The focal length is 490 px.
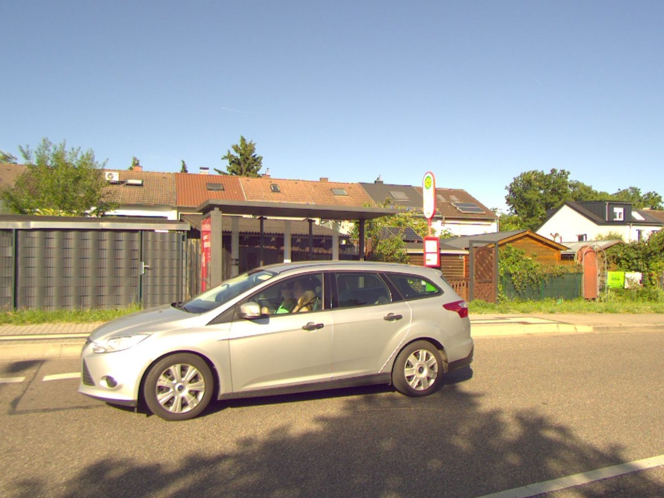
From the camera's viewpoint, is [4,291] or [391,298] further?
[4,291]

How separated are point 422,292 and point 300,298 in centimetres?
148

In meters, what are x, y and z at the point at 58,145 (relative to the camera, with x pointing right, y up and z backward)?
(-12.83, 4.68, -22.68)

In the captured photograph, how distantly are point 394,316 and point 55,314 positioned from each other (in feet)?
23.8

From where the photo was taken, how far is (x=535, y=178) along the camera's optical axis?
81.4 meters

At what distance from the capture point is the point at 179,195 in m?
32.9

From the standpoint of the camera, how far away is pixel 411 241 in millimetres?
15731

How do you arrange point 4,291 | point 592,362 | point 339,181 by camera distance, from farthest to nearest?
point 339,181, point 4,291, point 592,362

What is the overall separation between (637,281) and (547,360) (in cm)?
1461

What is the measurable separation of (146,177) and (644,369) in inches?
1329

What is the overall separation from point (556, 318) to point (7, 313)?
11.5 metres

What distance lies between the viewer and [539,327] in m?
11.1

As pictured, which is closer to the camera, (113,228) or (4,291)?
(4,291)

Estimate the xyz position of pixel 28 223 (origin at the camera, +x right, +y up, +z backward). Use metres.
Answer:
(-6.43, 0.52, -10.18)

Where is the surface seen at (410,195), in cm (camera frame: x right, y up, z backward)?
(637, 419, -4066)

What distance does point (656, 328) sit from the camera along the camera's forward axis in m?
11.5

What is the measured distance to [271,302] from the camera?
474 cm

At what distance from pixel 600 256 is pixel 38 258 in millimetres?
19733

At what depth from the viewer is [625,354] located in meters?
8.10

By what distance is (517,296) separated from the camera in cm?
1674

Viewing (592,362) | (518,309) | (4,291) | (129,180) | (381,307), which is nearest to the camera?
(381,307)

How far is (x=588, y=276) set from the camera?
18566mm

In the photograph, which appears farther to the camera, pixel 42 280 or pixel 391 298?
pixel 42 280
